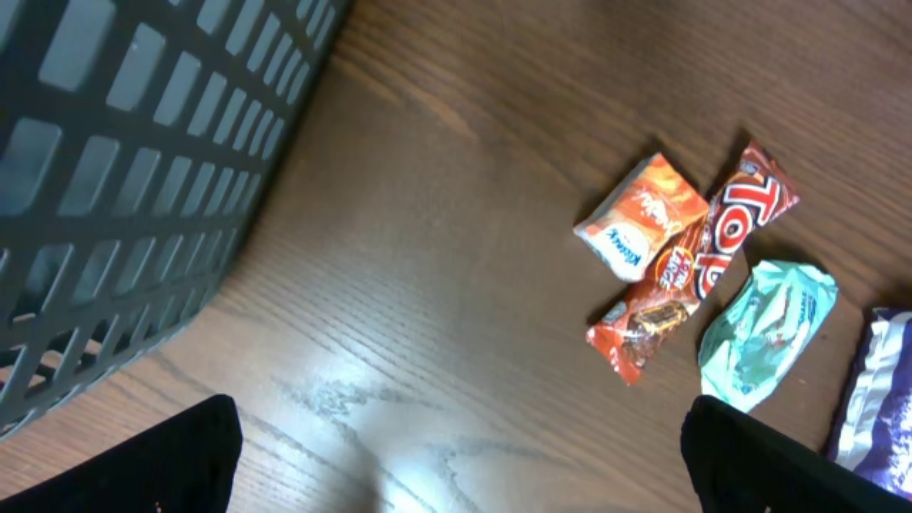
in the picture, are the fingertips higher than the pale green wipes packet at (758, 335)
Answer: No.
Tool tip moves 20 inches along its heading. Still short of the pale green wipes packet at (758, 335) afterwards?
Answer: no
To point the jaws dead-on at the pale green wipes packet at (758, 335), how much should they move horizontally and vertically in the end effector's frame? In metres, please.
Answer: The gripper should go 0.200 metres right and 0.109 metres down.
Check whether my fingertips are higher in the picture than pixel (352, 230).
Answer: No.
